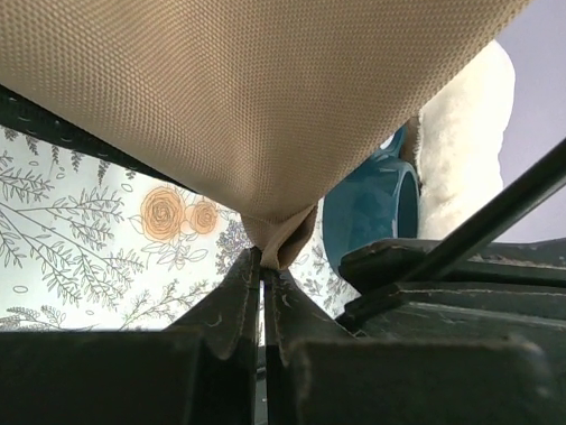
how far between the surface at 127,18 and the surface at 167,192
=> Just about 235mm.
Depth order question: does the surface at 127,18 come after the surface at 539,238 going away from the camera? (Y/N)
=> N
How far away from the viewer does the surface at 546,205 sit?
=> Approximately 792mm.
